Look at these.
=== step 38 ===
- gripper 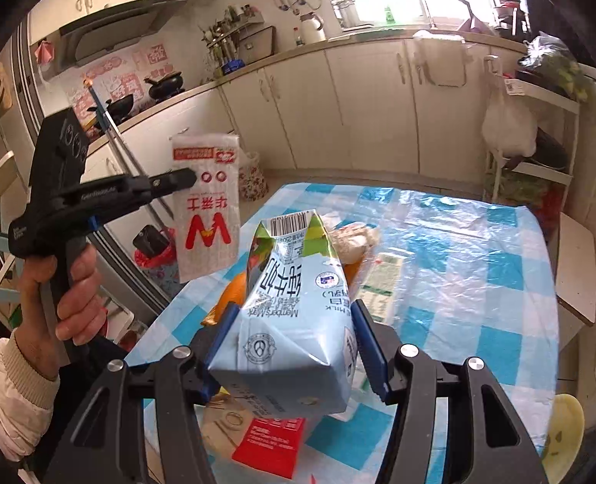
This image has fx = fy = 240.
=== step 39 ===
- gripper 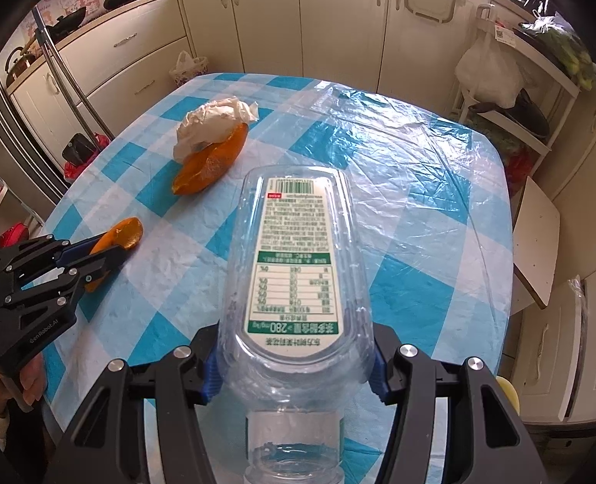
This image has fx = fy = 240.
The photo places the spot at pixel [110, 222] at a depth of 0.175 m.
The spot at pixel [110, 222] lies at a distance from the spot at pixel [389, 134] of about 0.287 m.
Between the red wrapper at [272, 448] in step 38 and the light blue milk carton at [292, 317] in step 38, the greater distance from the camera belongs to the red wrapper.
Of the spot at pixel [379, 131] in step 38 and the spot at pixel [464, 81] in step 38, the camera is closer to the spot at pixel [464, 81] in step 38.
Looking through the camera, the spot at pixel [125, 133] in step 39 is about 0.253 m away.
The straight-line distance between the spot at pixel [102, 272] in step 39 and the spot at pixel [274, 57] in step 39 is 1.215 m.
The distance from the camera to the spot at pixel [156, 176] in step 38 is 0.169 m.
